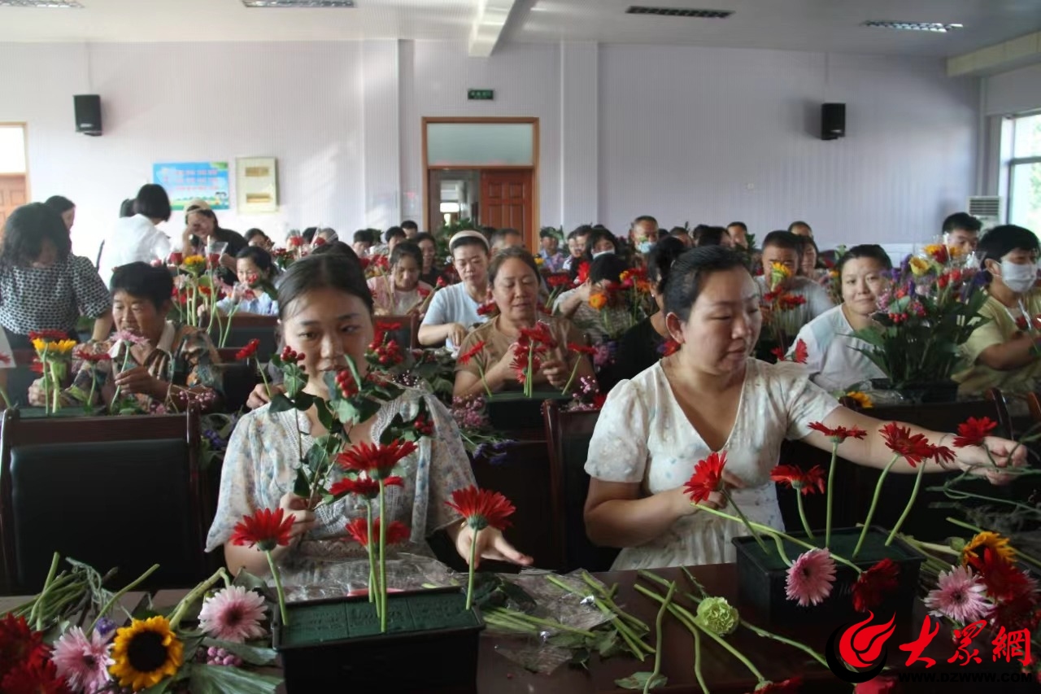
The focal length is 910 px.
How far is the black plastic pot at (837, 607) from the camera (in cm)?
115.5
